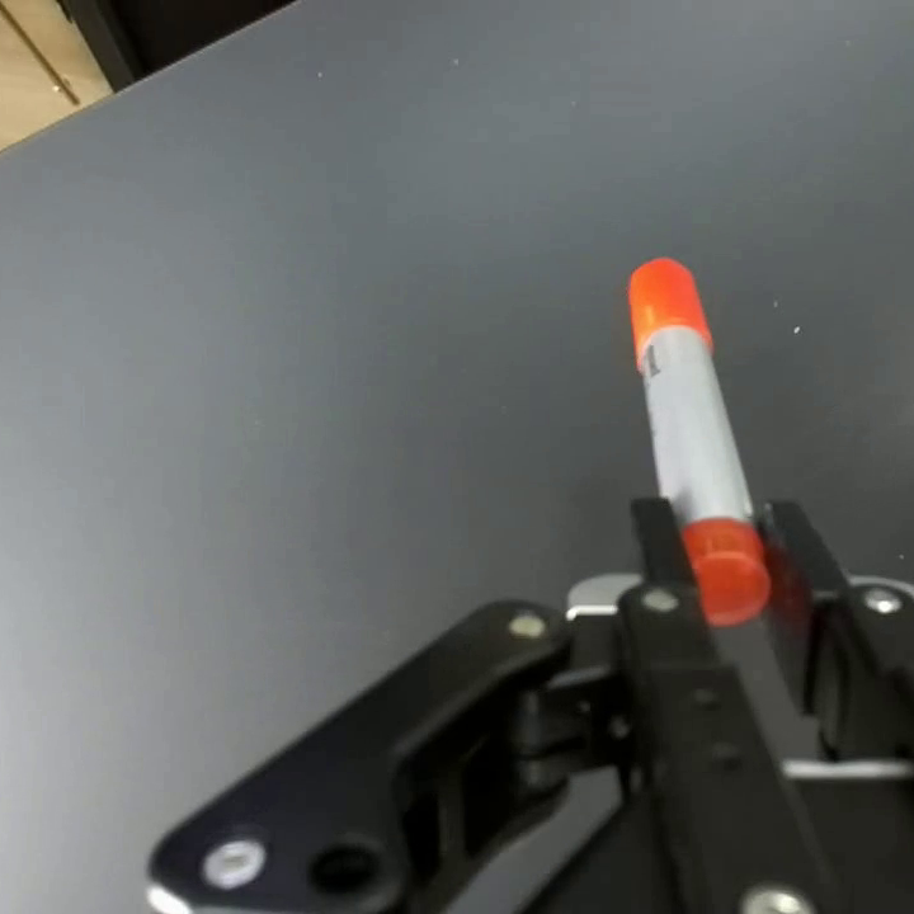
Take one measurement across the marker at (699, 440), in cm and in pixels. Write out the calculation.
Actual span ≈ 1.7 cm
Endpoints: (654, 452), (731, 433)
Span in pixels = sqrt((731 - 654)^2 + (452 - 433)^2) = 79 px
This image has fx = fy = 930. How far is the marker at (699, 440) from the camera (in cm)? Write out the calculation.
Depth = focal length * actual span / span in pixels = 930 * 1.7 / 79 = 20.0 cm
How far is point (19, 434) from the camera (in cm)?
31.5
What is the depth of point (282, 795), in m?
0.090
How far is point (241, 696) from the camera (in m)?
0.311
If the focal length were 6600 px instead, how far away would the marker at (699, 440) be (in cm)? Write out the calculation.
Depth = focal length * actual span / span in pixels = 6600 * 1.7 / 79 = 142.0 cm
